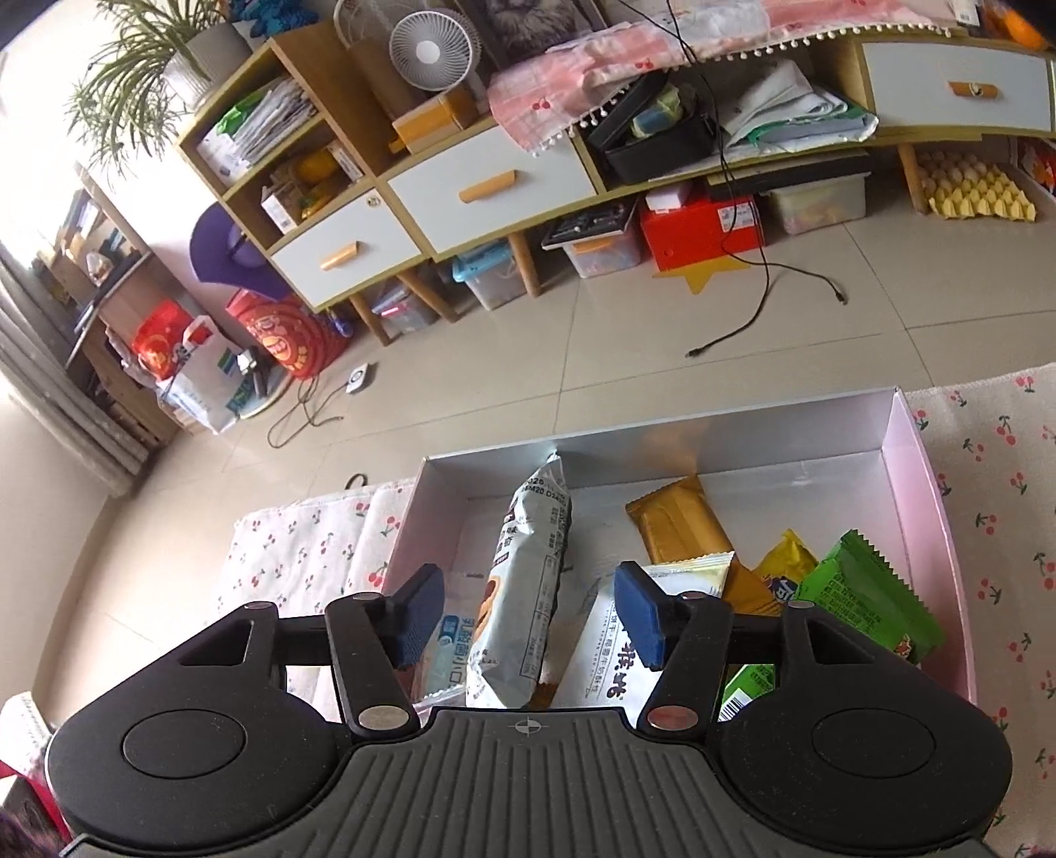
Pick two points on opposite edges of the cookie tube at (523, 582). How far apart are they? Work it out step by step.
Real span ≈ 3.0 cm
Opposite edges: (489, 575), (557, 590)
Span in the image = √((557 − 489)² + (590 − 575)²) = 70 px
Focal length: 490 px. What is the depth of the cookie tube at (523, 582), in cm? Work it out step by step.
Depth = focal length × real span / span in the image = 490 × 3.0 / 70 = 21.0 cm
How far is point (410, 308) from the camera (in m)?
1.135
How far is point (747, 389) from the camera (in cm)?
65.2
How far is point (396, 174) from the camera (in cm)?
80.3
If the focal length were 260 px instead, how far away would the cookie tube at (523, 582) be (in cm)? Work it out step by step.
Depth = focal length × real span / span in the image = 260 × 3.0 / 70 = 11.1 cm
